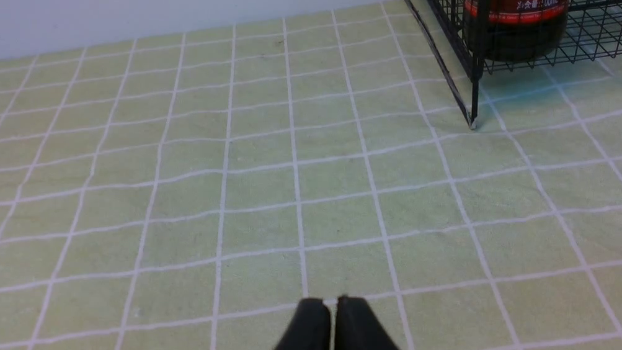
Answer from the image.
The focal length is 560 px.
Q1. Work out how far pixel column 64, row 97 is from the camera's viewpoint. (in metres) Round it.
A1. 0.49 metres

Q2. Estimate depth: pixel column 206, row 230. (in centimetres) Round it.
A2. 34 centimetres

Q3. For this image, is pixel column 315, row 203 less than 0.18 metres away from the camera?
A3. no

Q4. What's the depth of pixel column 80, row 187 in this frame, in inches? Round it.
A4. 15 inches

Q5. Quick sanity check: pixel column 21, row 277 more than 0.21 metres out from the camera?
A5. yes

